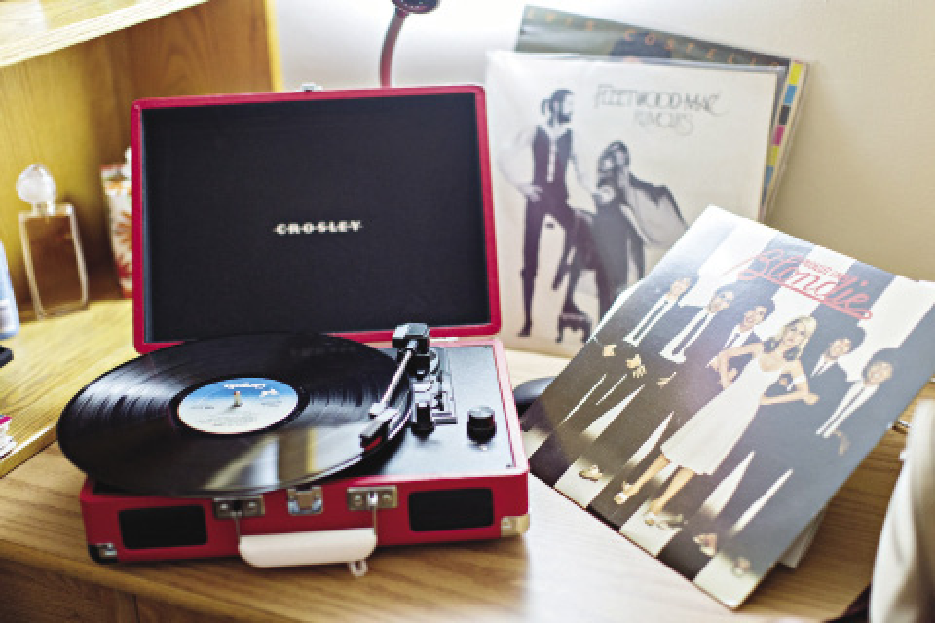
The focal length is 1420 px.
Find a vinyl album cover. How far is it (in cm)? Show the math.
Location: (610, 178)
Opposite edges: (501, 283), (766, 69)
Size in the image = √((766 - 501)² + (283 - 69)²) = 341 px
Physical size ≈ 35.9 cm
Depth = focal length × physical size / size in the image = 1420 × 35.9 / 341 = 149.5 cm
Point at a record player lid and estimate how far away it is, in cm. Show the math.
Location: (312, 215)
Opposite edges: (137, 219), (491, 207)
Size in the image = √((491 - 137)² + (219 - 207)²) = 354 px
Physical size ≈ 34.6 cm
Depth = focal length × physical size / size in the image = 1420 × 34.6 / 354 = 138.8 cm
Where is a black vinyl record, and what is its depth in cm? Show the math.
Location: (230, 415)
Opposite edges: (59, 439), (410, 392)
Size in the image = √((410 - 59)² + (439 - 392)²) = 354 px
Physical size ≈ 30.0 cm
Depth = focal length × physical size / size in the image = 1420 × 30.0 / 354 = 120.3 cm
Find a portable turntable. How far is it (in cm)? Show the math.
Location: (304, 335)
Opposite edges: (250, 561), (367, 90)
Size in the image = √((367 - 250)² + (561 - 90)²) = 485 px
Physical size ≈ 45.2 cm
Depth = focal length × physical size / size in the image = 1420 × 45.2 / 485 = 132.3 cm
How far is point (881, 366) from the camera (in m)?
1.154
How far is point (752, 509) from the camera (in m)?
1.147
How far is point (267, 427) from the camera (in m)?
1.188
